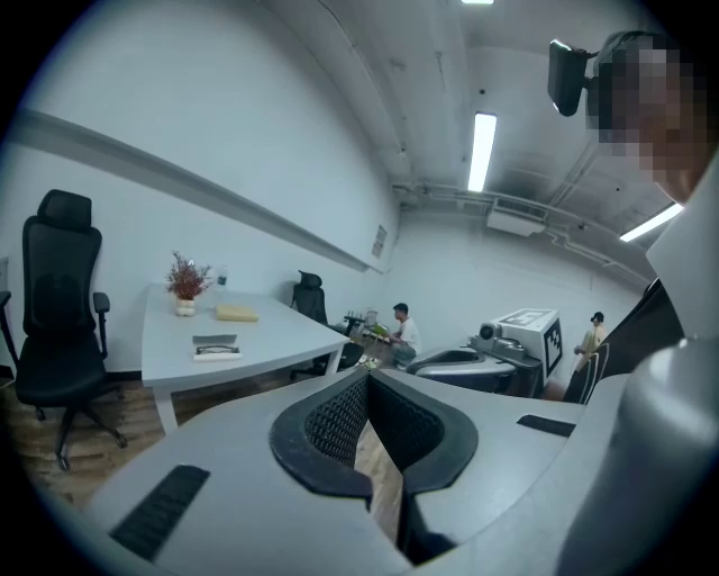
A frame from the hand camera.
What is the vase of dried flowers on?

The white table.

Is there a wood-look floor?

Yes, the floor has a wood look.

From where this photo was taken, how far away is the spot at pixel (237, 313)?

2.5 ft

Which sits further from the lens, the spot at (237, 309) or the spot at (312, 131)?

the spot at (312, 131)

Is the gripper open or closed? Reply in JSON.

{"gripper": "open"}

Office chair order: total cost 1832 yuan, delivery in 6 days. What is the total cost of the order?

The total cost of the order is 1832 yuan.

